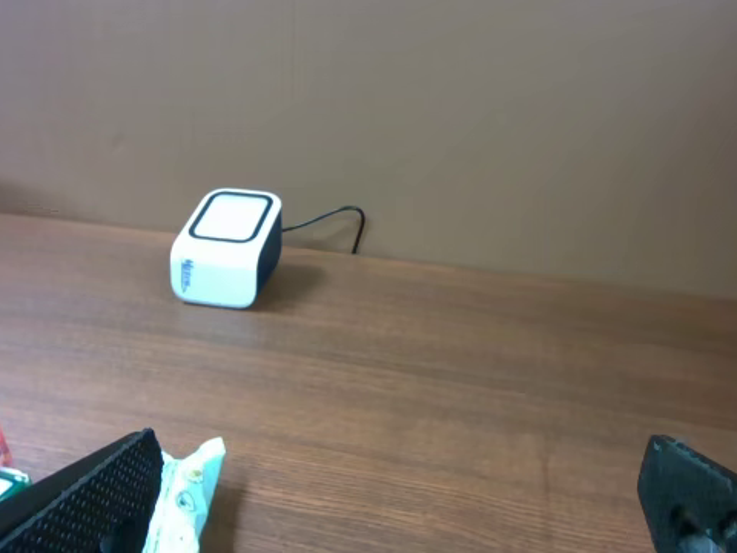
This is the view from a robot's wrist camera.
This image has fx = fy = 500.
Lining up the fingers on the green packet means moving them 210 mm left and 135 mm down.
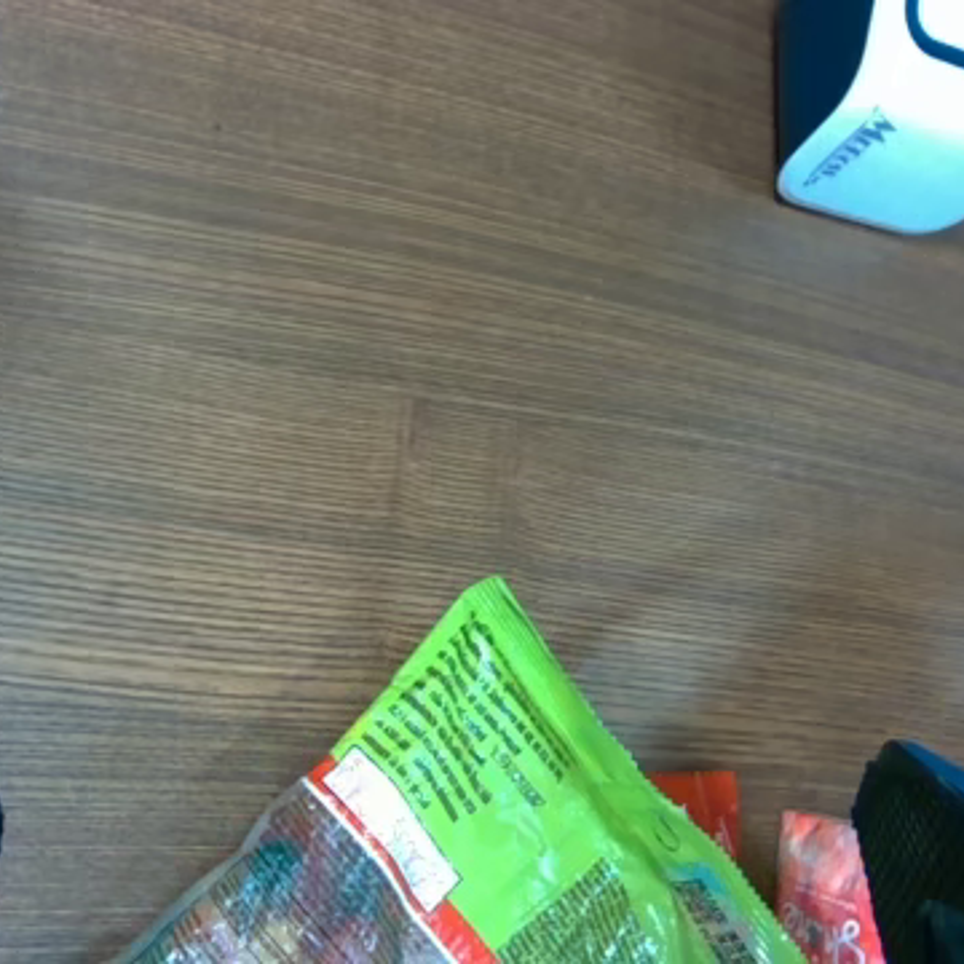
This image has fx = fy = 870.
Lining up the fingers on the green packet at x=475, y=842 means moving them 11 mm right and 111 mm down.
